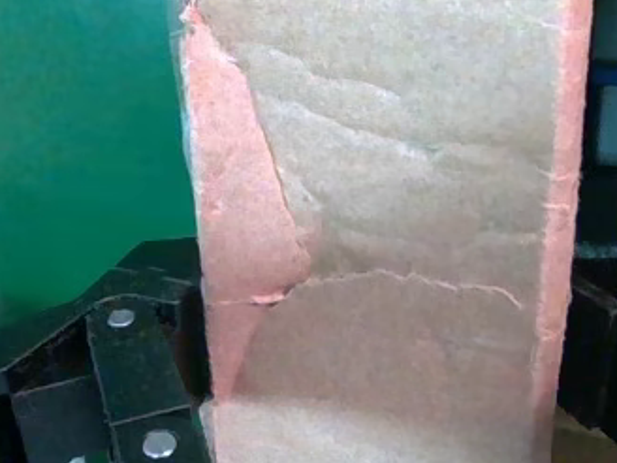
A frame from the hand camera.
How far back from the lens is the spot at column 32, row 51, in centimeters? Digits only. 141.6
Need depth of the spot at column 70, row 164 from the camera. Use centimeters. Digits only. 151.5
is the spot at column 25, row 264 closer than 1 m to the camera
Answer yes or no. No
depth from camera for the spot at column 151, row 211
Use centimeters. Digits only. 149.0
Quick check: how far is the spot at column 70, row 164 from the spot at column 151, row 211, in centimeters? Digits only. 18.2
